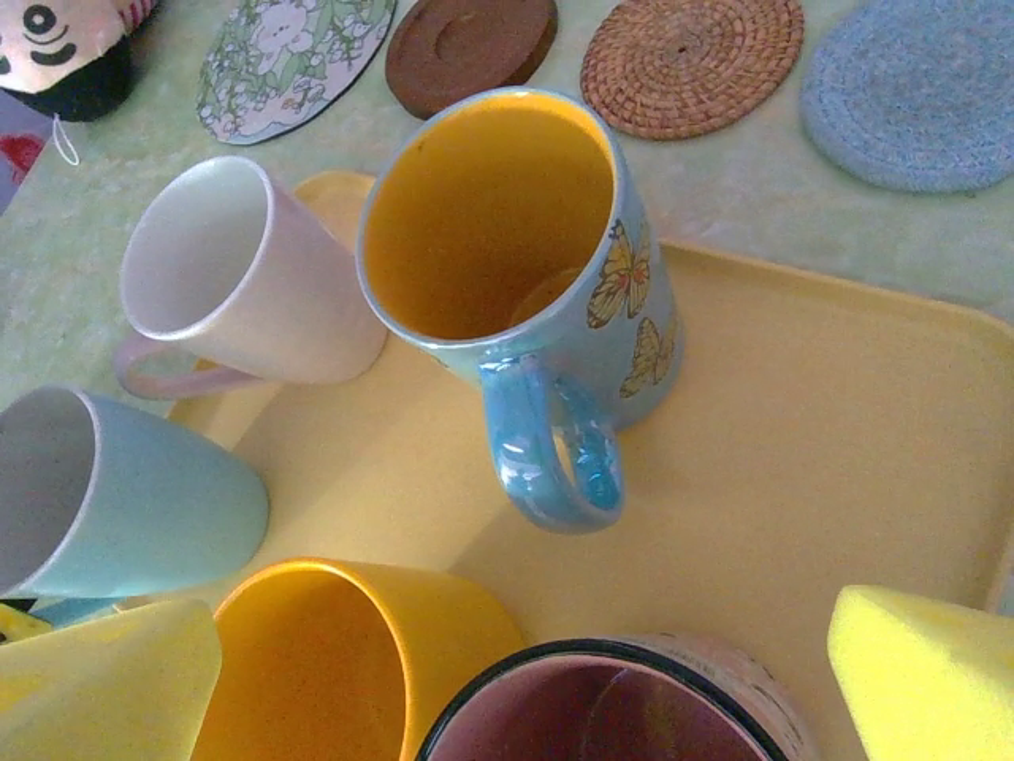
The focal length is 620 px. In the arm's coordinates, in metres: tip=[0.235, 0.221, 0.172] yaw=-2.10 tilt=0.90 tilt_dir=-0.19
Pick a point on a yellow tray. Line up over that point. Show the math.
Yellow tray: pixel (824, 446)
Going straight down, the gripper lands at: (600, 626)
Gap right in the picture ≈ 0.056 m
Gap up in the picture ≈ 0.062 m
Picture right, in the arm's axes = (cos(yaw), sin(yaw)) = (cos(-2.10), sin(-2.10)) = (-0.505, -0.863)
Picture up, in the arm's axes = (-sin(yaw), cos(yaw)) = (0.863, -0.505)
Move = gap right × picture right + gap up × picture up = 0.056 × (-0.505, -0.863) + 0.062 × (0.863, -0.505) = (0.025, -0.080) m
Target = tip + move = (0.235, 0.221) + (0.025, -0.080) = (0.260, 0.141) m
Length of the move = √(0.025² + (-0.080)²) = 0.084 m
Lined up before moving (within 0.02 m)? 0.084 ≥ 0.02, so no
